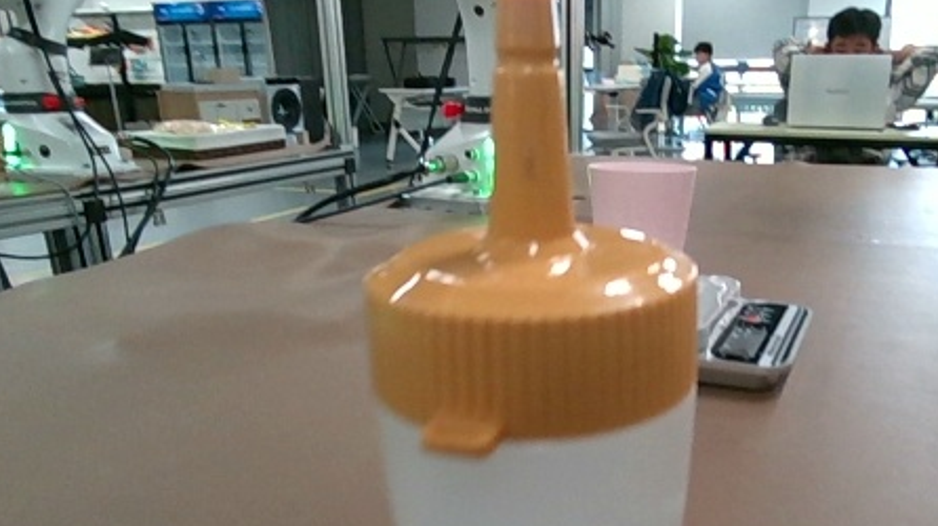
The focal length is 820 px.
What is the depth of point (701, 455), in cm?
41.6
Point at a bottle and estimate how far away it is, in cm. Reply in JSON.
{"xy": [535, 337], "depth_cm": 11.4}
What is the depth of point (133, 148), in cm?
165.7
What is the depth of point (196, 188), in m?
1.607
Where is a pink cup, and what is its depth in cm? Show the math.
Position in the image: (644, 196)
Edges: (590, 191), (689, 206)
Span in pixels = sqrt((689 - 590)**2 + (206 - 191)**2) = 100 px
Physical span ~ 6.9 cm
Depth = focal length * physical span / span in pixels = 820 * 6.9 / 100 = 56.6 cm
